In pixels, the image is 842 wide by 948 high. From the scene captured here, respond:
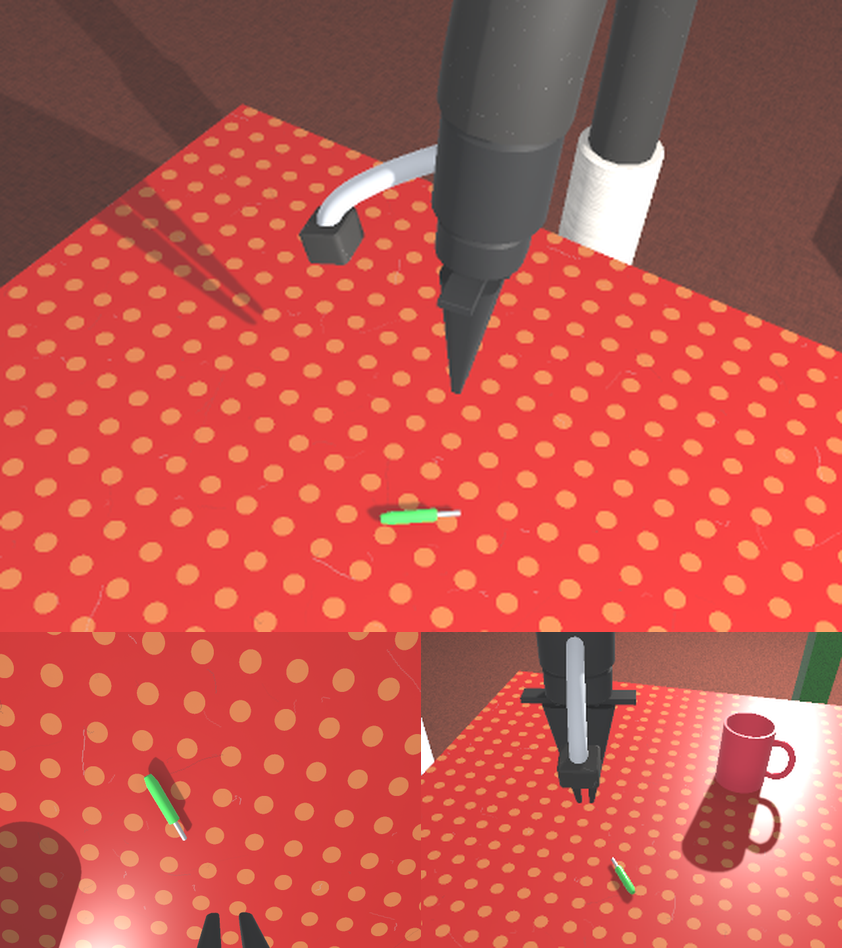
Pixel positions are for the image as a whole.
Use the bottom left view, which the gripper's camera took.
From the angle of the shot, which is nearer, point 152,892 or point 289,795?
point 289,795

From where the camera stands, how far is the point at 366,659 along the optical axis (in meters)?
0.19

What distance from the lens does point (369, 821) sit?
0.23 m

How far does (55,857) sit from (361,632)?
28.4 centimetres

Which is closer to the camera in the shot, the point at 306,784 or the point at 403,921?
the point at 306,784

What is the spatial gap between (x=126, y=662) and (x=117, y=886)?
0.18m

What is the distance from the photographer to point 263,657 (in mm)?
193

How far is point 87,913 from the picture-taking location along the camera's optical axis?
0.25 meters

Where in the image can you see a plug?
[164,803]

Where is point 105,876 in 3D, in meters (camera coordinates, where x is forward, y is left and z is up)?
(0.242, 0.089, -0.074)

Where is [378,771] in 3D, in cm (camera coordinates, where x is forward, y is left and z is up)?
(21.6, -12.8, 1.4)

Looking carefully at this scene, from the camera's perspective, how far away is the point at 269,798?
0.22m

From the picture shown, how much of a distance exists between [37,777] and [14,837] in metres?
0.06

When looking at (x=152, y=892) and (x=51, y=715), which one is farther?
(x=152, y=892)

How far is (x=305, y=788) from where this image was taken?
22.0 centimetres

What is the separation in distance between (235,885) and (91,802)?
0.14 metres

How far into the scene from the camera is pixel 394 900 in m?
0.25

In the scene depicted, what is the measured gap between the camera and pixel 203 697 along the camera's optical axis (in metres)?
0.20
